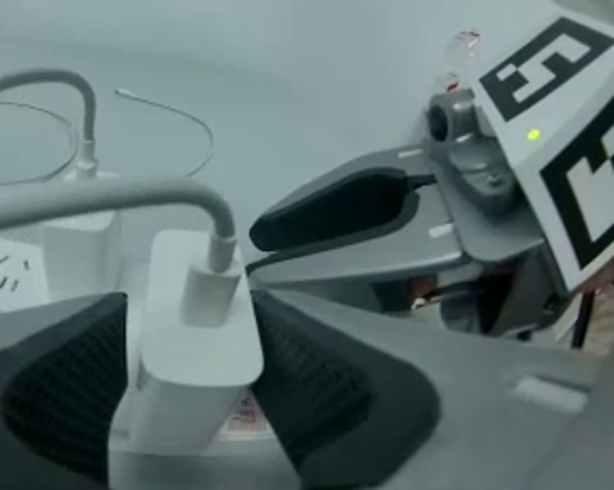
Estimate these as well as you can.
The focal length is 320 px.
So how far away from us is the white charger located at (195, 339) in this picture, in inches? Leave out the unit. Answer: 3.4
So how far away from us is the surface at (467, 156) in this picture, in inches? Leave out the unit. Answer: 5.8
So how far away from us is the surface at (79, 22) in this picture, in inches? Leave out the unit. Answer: 26.2
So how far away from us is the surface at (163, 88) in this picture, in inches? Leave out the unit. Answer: 19.7
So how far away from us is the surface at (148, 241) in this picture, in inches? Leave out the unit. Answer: 8.7
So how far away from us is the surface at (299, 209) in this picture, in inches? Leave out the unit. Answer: 7.8
